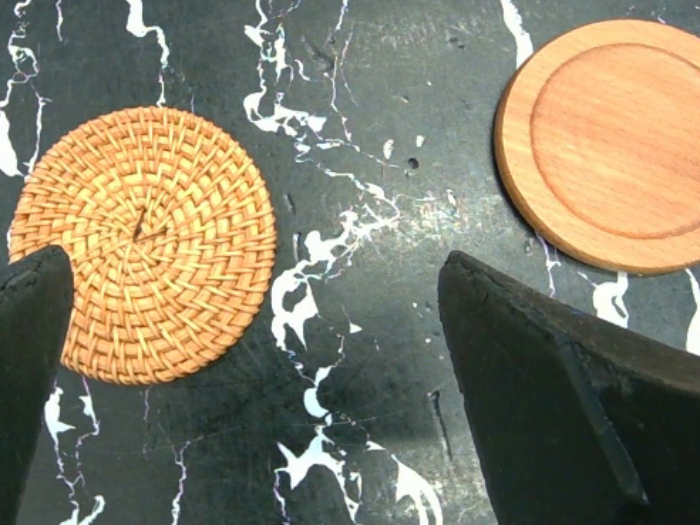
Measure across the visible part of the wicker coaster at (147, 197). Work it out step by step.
True size ≈ 9.8 cm
Edge pixels: (89, 122), (208, 362)
Size in the image = √((208 - 89)² + (362 - 122)²) = 268 px
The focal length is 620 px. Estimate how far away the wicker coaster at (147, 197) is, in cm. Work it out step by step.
Depth = focal length · true size / size in the image = 620 · 9.8 / 268 = 22.7 cm
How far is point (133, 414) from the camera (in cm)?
21.1
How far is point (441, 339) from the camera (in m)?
0.21
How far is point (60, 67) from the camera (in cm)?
24.2
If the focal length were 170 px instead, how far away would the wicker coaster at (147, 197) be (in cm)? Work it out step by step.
Depth = focal length · true size / size in the image = 170 · 9.8 / 268 = 6.2 cm
